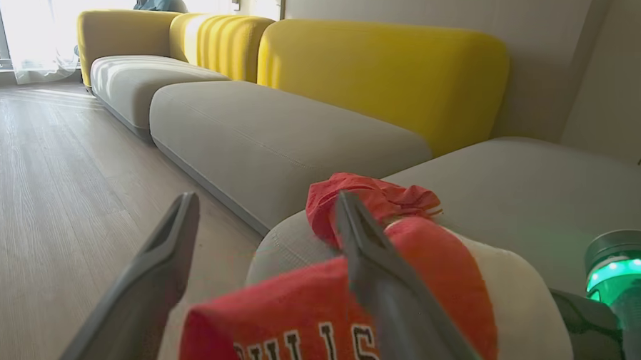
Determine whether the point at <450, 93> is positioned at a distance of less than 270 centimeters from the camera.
Yes.
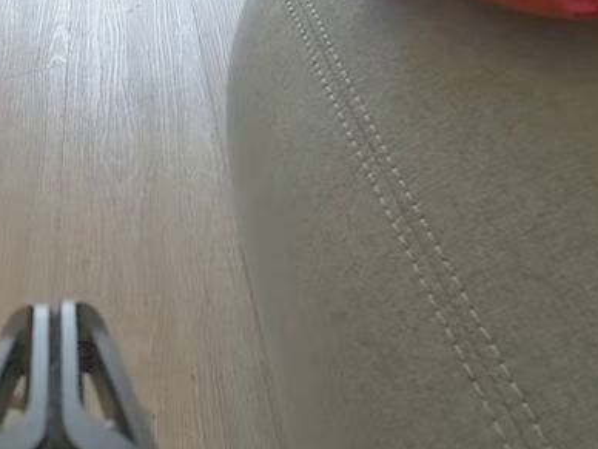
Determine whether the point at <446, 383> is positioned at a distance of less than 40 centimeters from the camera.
Yes.
